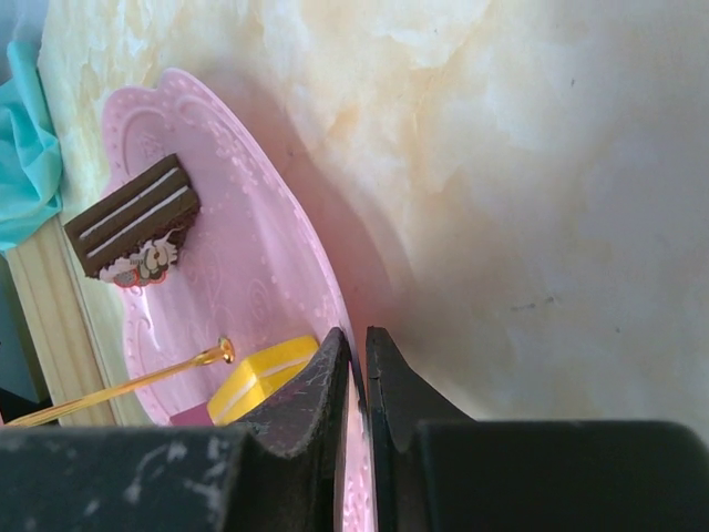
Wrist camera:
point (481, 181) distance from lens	0.115 meters
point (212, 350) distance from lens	0.252 meters
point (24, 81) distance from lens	0.424 meters
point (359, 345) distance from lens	0.167 meters
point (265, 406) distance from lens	0.087 meters
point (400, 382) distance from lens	0.097 meters
